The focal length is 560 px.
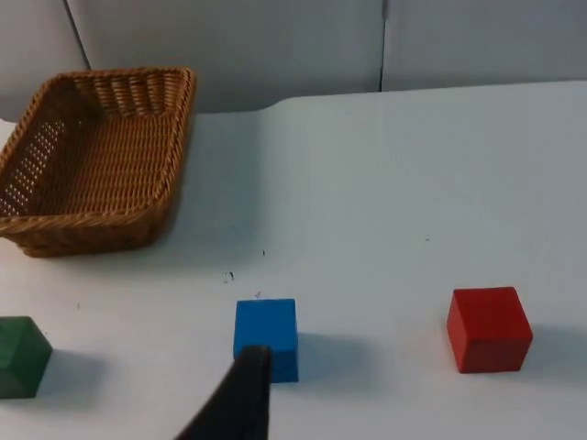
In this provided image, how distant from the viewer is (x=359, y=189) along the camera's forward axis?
0.631m

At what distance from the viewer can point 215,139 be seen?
71.9 centimetres

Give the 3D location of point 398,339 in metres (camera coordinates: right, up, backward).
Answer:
(0.092, -0.090, -0.485)

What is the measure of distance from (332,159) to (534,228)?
237mm

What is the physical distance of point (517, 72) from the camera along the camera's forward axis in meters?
0.779

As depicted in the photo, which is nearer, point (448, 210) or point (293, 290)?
point (293, 290)

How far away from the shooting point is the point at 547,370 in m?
0.455

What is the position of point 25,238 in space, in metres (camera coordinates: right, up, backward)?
(-0.259, -0.003, -0.546)

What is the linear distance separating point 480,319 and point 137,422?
0.281 metres

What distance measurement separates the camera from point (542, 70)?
0.774m

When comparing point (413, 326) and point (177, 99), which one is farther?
point (177, 99)

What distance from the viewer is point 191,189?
2.138ft

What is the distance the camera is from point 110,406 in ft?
1.507

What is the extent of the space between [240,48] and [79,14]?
0.696 feet

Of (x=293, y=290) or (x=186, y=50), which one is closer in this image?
(x=293, y=290)

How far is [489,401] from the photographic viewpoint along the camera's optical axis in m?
0.440

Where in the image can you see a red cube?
(490, 329)

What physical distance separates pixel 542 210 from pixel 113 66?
1.929ft
